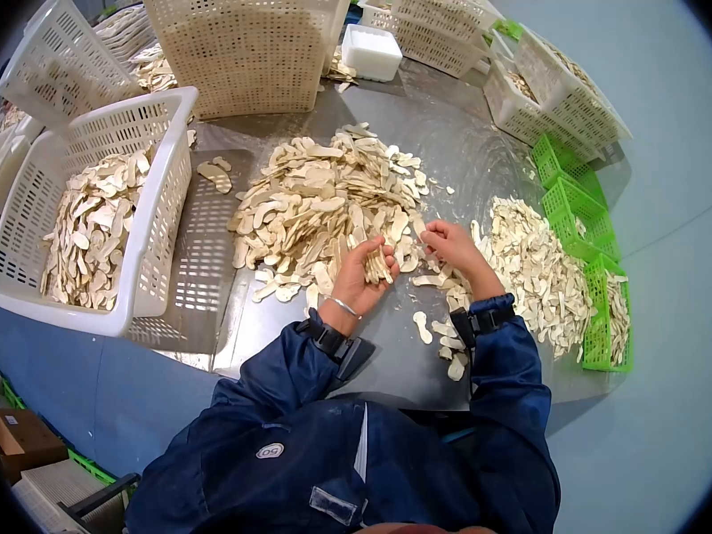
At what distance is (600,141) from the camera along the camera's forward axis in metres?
0.615

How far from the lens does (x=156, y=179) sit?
0.866ft

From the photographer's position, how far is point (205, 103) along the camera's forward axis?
1.617 ft

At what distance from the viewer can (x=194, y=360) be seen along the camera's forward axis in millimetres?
379

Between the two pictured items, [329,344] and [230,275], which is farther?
[230,275]

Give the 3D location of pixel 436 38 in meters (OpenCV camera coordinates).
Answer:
(0.311, -0.897, 0.749)

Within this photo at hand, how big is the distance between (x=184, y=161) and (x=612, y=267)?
1.165 m

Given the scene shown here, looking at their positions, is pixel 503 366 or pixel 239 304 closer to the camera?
pixel 503 366

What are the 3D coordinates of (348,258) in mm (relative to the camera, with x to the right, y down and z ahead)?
(-11, -13, 397)

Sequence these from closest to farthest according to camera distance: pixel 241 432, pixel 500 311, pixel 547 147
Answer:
1. pixel 241 432
2. pixel 500 311
3. pixel 547 147

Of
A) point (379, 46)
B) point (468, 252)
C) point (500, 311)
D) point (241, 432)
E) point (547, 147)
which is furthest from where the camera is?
point (547, 147)

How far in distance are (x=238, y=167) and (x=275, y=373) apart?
1.395 feet

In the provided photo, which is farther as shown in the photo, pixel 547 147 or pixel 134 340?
pixel 547 147

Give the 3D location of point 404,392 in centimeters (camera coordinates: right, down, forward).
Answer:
(8.1, 21.4, 42.6)

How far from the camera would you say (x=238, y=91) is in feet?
1.590

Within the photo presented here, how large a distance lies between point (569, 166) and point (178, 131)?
4.197ft

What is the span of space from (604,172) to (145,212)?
4.567 ft

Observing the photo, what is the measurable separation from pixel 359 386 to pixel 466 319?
8.34 inches

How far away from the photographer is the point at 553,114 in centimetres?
62.2

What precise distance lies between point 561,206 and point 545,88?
1.325 ft

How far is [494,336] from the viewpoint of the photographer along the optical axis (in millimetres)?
371

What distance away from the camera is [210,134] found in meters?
0.537

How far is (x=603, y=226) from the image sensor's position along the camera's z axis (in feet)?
2.283
